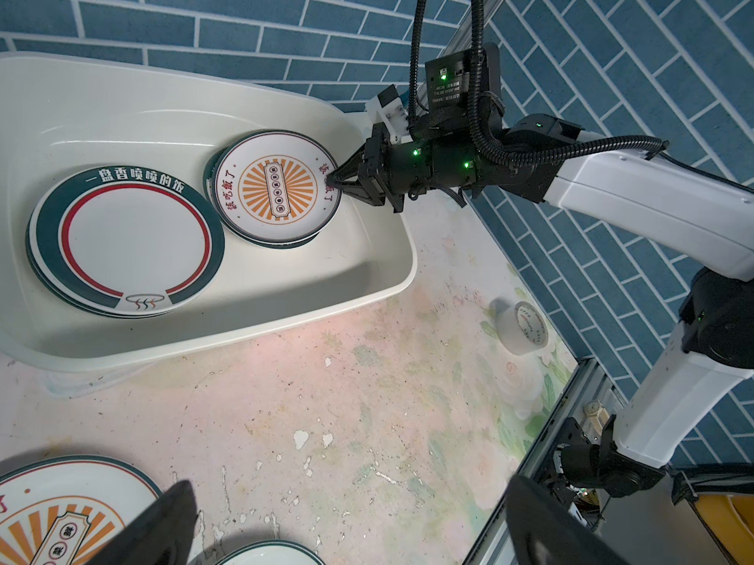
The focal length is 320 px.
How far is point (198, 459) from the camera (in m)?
0.330
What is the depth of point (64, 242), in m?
0.325
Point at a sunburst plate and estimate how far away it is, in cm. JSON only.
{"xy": [275, 189], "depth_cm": 46.6}
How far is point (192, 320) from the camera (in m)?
0.374
